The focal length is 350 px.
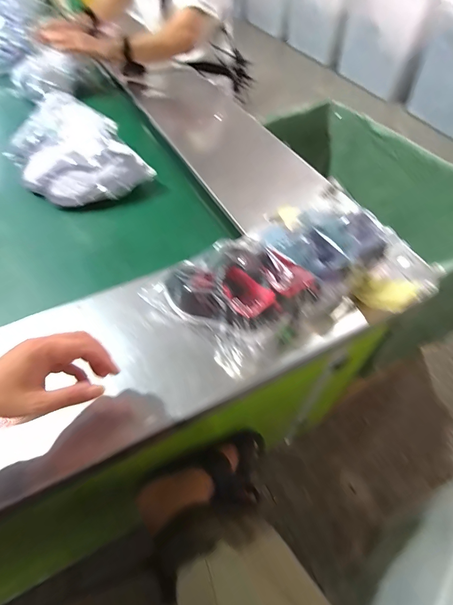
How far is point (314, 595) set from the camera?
1.158ft

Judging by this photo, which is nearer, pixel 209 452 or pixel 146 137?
pixel 209 452

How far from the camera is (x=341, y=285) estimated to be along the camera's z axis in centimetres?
51.3

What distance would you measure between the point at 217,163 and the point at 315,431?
93.6 centimetres

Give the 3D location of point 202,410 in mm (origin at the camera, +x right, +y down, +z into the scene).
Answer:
(-30, 135, 433)

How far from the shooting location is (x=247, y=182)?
115.5 cm

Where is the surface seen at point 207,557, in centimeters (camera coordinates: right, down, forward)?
(-2.4, 31.6, 43.2)

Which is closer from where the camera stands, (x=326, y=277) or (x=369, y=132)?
(x=326, y=277)

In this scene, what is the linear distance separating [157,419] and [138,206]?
0.457 meters

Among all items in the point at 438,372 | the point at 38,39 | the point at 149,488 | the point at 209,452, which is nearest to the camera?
the point at 149,488

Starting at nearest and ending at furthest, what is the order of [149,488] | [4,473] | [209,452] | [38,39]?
[4,473] < [149,488] < [209,452] < [38,39]

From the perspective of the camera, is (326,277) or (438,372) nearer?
(326,277)

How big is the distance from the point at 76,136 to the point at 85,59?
0.471 m

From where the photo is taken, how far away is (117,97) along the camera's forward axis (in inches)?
41.58

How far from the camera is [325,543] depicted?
87.9cm

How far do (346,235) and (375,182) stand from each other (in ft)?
2.439

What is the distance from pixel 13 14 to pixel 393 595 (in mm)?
2140

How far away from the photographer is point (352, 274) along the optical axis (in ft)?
1.679

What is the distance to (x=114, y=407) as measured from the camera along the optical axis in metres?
0.438

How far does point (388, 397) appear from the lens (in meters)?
1.143

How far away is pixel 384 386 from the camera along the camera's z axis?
3.872ft

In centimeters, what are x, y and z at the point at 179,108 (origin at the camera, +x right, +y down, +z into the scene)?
(-14.9, -61.9, 110.8)

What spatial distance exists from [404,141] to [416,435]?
0.888 metres
